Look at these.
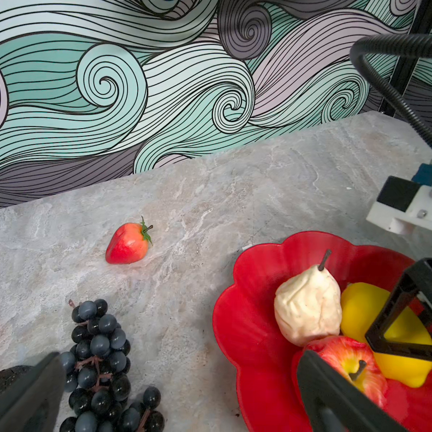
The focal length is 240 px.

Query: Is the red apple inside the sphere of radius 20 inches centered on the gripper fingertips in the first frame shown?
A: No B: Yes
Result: B
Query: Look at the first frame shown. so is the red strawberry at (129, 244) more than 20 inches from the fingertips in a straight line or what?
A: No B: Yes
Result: A
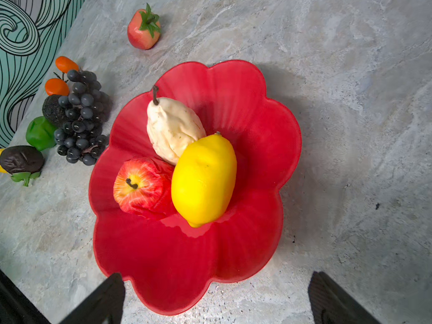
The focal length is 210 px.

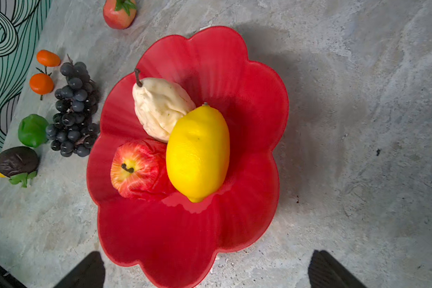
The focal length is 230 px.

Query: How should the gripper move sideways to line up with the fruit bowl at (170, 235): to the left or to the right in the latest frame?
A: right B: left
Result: B
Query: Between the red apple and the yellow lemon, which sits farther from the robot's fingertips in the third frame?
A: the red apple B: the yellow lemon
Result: A
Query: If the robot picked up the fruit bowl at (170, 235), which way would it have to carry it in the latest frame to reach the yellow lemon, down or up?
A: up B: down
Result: A
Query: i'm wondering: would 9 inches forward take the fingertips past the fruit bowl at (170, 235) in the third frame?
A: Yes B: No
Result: A
